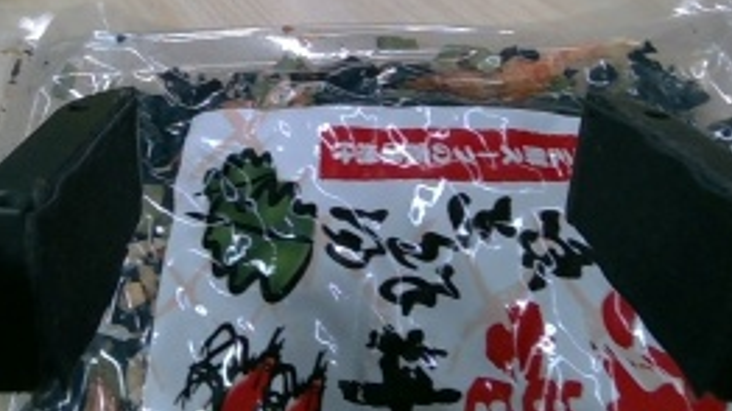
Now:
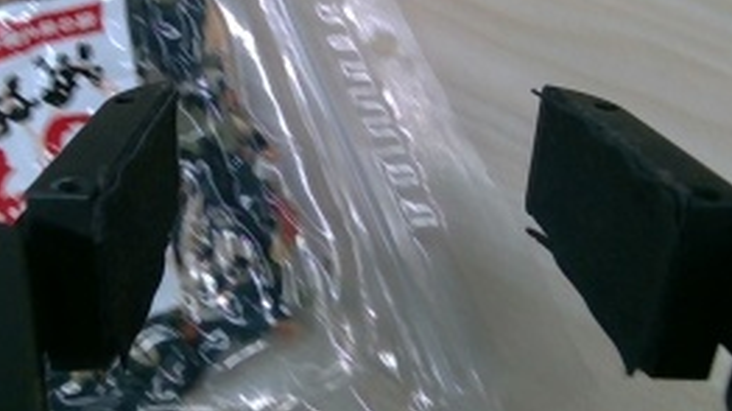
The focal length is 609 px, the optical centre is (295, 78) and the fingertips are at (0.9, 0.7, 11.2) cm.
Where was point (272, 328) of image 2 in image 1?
out of view
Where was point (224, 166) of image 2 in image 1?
out of view
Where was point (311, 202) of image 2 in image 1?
out of view
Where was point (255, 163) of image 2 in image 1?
out of view
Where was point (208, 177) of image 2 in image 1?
out of view
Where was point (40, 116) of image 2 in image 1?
[593, 280]
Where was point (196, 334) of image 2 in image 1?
out of view
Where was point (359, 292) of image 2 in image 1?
out of view
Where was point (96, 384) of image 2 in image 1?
out of view
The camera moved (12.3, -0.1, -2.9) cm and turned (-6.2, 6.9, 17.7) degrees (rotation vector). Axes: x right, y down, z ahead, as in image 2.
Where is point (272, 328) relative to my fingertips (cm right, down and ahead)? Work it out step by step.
In image 1: out of view, so can't triangulate
Depth by eye: about 14.5 cm
Right of the camera = (x - centre x) * depth / focal length = (272 - 295) * 14.5 / 609 = -0.5 cm
Down from the camera = (y - centre y) * depth / focal length = (328 - 78) * 14.5 / 609 = 6.0 cm
Offset = (right, down, depth) - fingertips = (-0.5, 6.0, 14.5) - (0.9, 0.7, 11.2) = (-1.4, 5.3, 3.3) cm
If I closed now, would that point be between the fingertips? no
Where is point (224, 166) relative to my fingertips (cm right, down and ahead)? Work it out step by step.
In image 1: out of view, so can't triangulate
Depth by eye: about 15.9 cm
Right of the camera = (x - centre x) * depth / focal length = (224 - 295) * 15.9 / 609 = -1.9 cm
Down from the camera = (y - centre y) * depth / focal length = (166 - 78) * 15.9 / 609 = 2.3 cm
Offset = (right, down, depth) - fingertips = (-1.9, 2.3, 15.9) - (0.9, 0.7, 11.2) = (-2.8, 1.6, 4.7) cm
If I closed now, would that point be between the fingertips? no
